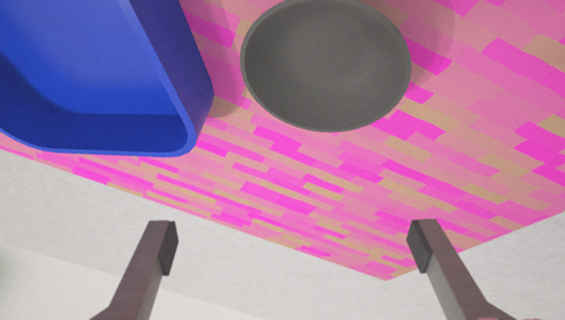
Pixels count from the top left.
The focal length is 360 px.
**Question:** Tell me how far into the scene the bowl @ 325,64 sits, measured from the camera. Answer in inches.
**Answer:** roughly 9.7 in

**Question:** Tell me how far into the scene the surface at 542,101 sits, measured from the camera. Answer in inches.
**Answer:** roughly 9.6 in

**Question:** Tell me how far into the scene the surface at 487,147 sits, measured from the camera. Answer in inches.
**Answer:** roughly 11.4 in

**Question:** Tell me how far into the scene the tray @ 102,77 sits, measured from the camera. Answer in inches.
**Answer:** roughly 11.8 in

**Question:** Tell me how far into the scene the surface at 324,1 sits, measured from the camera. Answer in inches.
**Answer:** roughly 7.9 in

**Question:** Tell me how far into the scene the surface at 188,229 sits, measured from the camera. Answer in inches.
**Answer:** roughly 106.5 in

